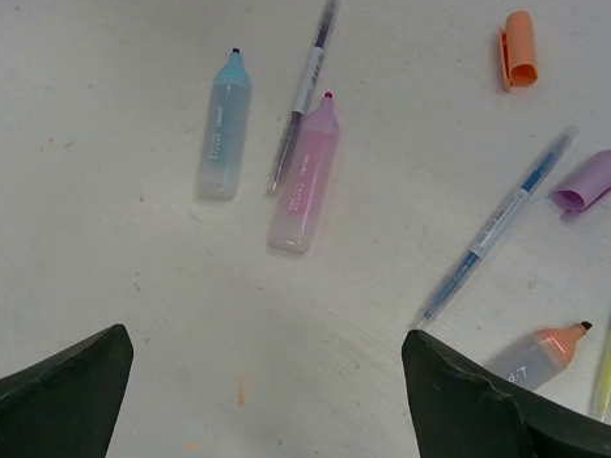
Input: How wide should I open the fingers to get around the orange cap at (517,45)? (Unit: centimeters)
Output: Approx. 2 cm.
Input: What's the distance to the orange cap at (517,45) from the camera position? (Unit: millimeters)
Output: Approx. 301 mm.
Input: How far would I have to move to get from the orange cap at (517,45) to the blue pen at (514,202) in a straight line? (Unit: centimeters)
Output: Approx. 10 cm.
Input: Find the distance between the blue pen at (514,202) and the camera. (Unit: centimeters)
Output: Approx. 29 cm.
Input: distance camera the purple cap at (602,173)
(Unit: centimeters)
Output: Approx. 27 cm.
